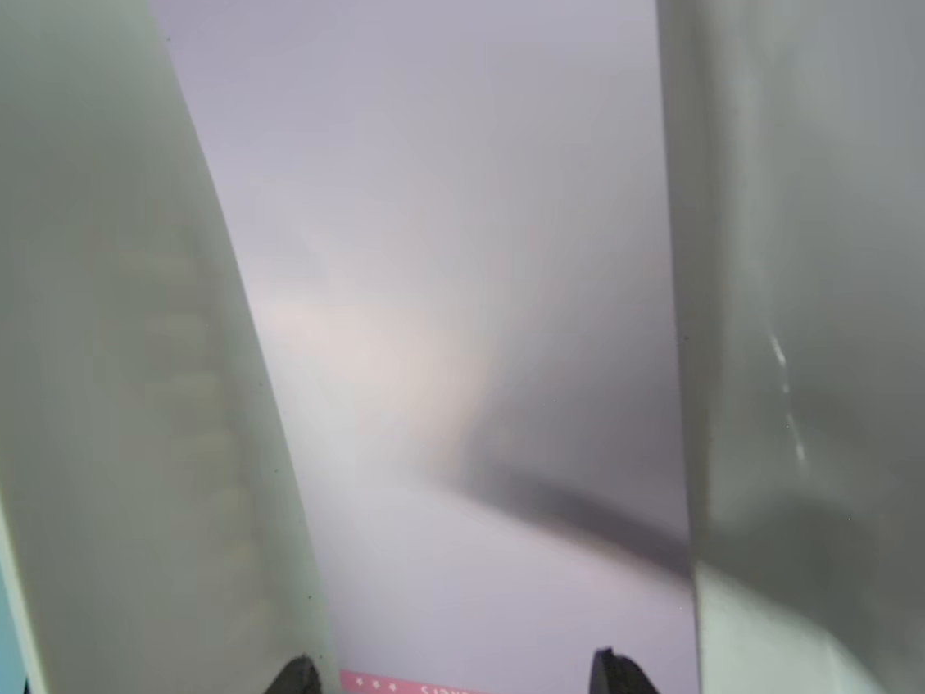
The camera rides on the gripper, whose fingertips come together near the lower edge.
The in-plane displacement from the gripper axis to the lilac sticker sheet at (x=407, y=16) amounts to 0.9 cm to the left and 9.6 cm up.
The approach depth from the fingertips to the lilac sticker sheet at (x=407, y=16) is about 5.1 cm.
